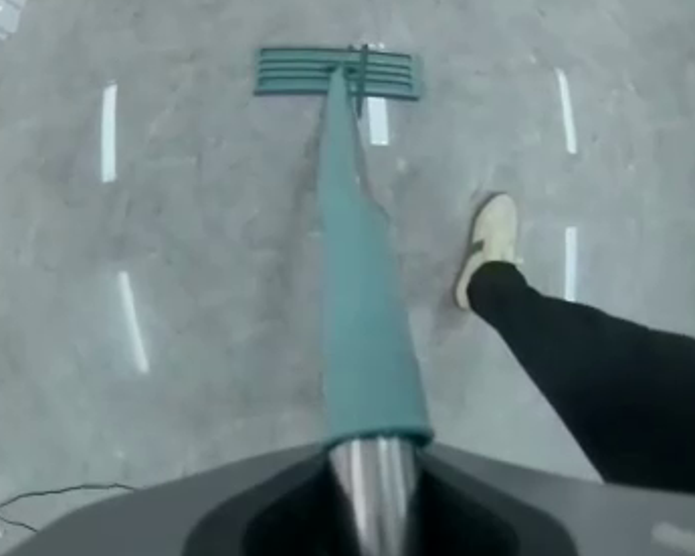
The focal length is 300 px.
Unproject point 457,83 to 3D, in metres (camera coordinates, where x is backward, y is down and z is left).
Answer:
(-0.571, -0.419, -0.231)

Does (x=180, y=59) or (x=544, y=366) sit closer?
(x=544, y=366)

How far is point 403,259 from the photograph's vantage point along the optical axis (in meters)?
0.601

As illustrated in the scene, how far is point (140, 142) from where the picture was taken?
0.511 meters

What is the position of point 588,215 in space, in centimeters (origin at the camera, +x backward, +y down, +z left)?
(-64.4, -17.0, -61.3)

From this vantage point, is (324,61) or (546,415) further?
(546,415)

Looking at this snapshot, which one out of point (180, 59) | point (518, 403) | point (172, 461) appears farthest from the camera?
point (518, 403)

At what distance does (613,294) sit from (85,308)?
4.284 feet

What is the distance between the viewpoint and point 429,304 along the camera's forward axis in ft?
2.027

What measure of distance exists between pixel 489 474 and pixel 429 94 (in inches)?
26.49

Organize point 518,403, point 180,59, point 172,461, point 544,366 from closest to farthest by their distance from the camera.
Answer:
point 544,366 < point 180,59 < point 172,461 < point 518,403

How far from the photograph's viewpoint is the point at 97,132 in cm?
49.2

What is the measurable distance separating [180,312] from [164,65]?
0.500 meters

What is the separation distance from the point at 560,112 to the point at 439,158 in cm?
37.4

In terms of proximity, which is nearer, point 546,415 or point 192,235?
point 192,235

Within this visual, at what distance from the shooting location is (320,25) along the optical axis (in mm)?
521

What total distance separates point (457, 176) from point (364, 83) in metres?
0.262

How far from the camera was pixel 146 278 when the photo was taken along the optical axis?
54.2cm

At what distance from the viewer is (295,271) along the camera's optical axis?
579 mm

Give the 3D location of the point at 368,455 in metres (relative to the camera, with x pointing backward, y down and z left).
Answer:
(-0.086, 0.056, -0.006)

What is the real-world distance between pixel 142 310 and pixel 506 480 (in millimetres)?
663

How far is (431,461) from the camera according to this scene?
0.085 m

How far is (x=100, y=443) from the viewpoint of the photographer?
1.810 ft
